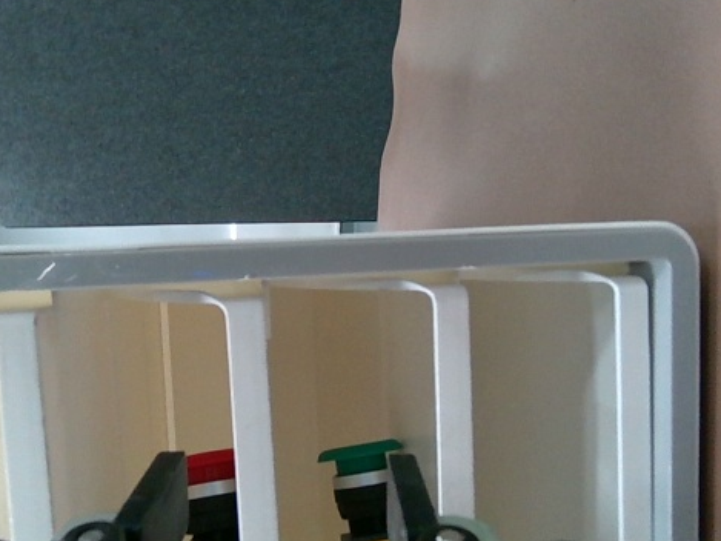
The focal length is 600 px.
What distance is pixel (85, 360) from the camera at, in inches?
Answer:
around 8.4 in
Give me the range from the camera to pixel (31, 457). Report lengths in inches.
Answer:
around 6.5 in
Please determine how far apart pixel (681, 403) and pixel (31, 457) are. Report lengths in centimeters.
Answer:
around 21.0 cm
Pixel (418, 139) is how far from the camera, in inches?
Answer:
around 20.2 in
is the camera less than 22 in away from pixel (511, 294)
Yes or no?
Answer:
yes
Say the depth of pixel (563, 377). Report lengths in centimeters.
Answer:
around 25.8 cm
